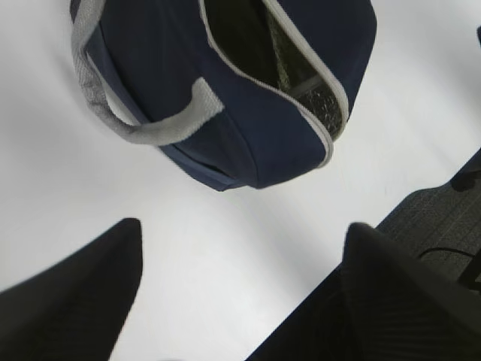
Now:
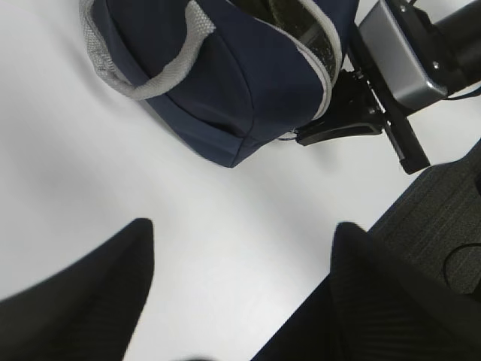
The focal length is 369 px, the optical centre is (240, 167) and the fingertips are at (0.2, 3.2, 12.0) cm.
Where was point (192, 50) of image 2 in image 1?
[197, 122]
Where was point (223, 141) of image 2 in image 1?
[217, 176]
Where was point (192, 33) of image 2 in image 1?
[200, 109]
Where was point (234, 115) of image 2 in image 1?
[236, 173]
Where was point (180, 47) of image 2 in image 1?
[183, 107]
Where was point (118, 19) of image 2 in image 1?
[114, 53]
